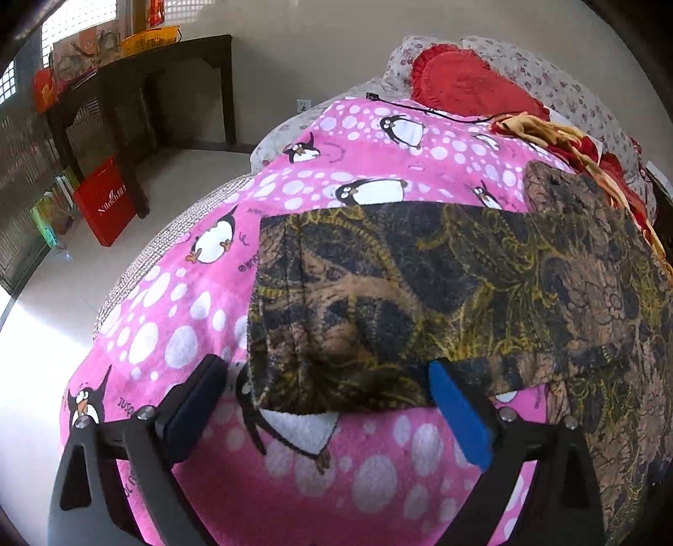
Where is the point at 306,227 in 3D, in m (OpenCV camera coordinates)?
(-0.010, -0.030, 0.131)

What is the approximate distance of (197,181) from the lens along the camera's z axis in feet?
3.796

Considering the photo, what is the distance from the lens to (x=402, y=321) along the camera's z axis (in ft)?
0.335

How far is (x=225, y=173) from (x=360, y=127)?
47.38 inches

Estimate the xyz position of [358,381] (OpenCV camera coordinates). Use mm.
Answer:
(12, 34, 89)

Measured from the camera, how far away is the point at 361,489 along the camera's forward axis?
0.227ft

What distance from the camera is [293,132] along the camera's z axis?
1.177 ft

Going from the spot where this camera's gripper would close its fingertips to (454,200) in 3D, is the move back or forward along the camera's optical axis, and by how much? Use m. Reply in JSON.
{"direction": "forward", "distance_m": 0.024}

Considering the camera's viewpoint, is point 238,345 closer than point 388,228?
Yes

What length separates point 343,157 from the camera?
0.215m

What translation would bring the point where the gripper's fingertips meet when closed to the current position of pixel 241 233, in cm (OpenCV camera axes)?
(-4.8, -6.5, 1.1)

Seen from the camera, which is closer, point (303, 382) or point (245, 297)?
point (303, 382)

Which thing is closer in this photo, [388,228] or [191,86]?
[388,228]

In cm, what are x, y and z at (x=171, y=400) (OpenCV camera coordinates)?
(-5.1, 3.8, 6.8)

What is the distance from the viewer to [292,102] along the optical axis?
1.090 metres

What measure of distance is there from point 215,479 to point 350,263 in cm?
10.6

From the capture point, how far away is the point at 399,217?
132mm

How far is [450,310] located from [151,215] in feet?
4.240

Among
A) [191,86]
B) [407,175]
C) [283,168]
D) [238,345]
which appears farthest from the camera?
[191,86]

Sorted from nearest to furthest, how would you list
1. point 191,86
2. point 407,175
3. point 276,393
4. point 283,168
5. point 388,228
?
point 276,393 → point 388,228 → point 407,175 → point 283,168 → point 191,86

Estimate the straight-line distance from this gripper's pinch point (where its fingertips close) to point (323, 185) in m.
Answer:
0.116

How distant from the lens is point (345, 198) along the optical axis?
0.520ft

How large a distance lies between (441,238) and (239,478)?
14.4cm

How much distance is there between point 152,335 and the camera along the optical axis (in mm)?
103

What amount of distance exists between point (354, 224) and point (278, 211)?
0.180 feet

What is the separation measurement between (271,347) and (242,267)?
0.175 ft

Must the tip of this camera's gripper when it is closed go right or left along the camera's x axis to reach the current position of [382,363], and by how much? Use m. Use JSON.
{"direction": "right", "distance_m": 0.022}
